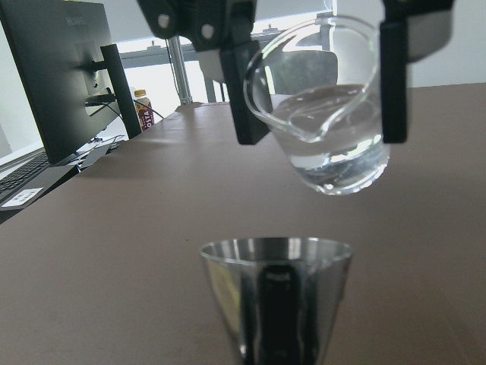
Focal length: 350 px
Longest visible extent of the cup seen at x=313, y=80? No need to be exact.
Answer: I'd put the cup seen at x=313, y=80 at 7 cm.
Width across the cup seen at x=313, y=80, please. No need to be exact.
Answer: Roughly 5 cm.
